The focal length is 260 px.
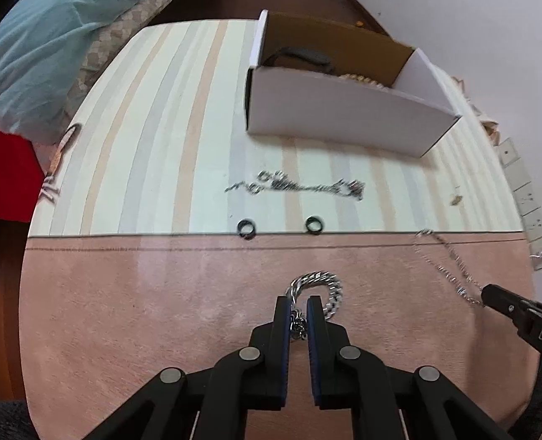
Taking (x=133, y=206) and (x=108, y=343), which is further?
(x=133, y=206)

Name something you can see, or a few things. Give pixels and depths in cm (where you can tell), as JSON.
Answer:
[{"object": "open white cardboard box", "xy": [349, 109], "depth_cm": 18.2}, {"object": "blue quilt", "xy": [44, 36]}, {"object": "thick silver curb chain", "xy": [332, 285]}, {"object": "tangled thin chain", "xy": [299, 187]}]

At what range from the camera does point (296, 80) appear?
0.520ft

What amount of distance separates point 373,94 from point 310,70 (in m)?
0.129

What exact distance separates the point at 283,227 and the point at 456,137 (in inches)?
10.65

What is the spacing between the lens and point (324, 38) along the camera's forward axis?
0.726 ft

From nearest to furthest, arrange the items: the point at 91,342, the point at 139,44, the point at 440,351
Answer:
the point at 91,342, the point at 440,351, the point at 139,44

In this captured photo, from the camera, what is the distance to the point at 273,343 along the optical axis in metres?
0.077

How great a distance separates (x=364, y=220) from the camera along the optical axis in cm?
19.3

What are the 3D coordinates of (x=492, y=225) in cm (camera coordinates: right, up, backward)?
(25.1, -0.2, -21.2)

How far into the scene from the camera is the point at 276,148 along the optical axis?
0.211m

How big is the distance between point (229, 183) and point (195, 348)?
4.74 inches

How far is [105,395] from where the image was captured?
12.0 centimetres

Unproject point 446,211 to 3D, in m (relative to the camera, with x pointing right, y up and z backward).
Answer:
(0.171, 0.011, -0.209)

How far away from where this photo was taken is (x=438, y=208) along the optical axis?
0.684 feet

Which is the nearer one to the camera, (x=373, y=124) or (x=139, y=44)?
(x=373, y=124)

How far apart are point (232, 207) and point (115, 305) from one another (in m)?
0.112

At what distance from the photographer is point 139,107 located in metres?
0.218
